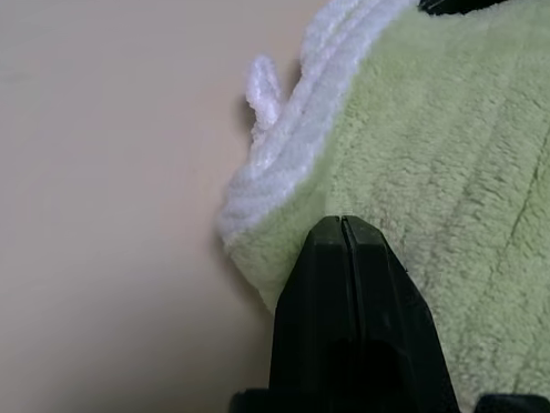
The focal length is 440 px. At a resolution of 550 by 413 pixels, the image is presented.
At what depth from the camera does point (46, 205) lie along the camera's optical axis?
0.155m

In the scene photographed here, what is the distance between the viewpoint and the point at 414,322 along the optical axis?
0.352 feet

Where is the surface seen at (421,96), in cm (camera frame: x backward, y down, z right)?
(-18.9, -4.9, 6.6)

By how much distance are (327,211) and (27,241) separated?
10.4 cm

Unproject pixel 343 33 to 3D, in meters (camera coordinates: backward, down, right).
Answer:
(-0.212, -0.086, 0.034)

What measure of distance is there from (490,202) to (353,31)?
0.359 ft

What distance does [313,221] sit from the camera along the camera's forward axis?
16.2cm

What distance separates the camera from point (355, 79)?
0.193 meters

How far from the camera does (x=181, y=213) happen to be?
14.8 centimetres

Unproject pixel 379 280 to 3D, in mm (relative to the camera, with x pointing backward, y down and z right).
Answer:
(-118, 20, 29)

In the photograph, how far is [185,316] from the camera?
0.127m

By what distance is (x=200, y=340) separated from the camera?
12.3cm

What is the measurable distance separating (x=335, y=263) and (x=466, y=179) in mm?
72

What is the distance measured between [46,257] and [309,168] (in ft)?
0.310

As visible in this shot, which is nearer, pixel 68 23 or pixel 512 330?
pixel 512 330

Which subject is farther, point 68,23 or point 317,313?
point 68,23

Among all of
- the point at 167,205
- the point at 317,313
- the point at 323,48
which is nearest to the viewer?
the point at 317,313

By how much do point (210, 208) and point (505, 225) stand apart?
105 millimetres

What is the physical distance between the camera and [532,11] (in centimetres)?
19.0

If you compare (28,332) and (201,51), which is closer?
(28,332)

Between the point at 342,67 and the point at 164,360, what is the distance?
141 mm

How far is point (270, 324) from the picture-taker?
0.126 metres

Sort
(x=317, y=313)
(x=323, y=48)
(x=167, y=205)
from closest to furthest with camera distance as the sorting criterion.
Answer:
(x=317, y=313) < (x=167, y=205) < (x=323, y=48)
